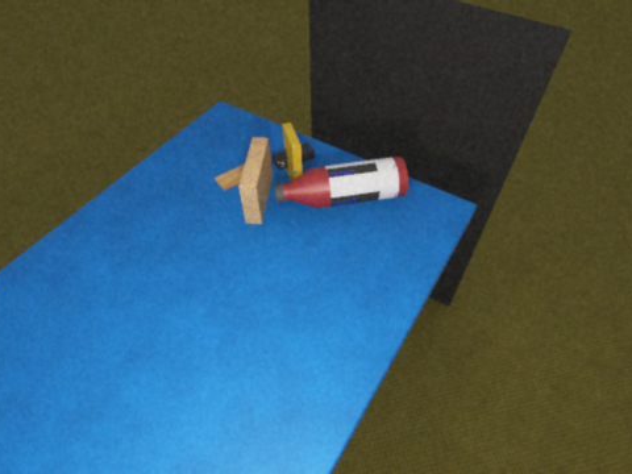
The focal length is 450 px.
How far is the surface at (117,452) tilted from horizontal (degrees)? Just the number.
0
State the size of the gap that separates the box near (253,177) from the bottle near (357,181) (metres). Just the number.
0.014
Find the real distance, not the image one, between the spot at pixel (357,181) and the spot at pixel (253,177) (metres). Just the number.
0.159
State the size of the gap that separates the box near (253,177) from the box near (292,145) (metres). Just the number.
0.027
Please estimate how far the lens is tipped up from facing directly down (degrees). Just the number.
39
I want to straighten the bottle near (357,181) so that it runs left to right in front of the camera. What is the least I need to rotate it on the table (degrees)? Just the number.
11
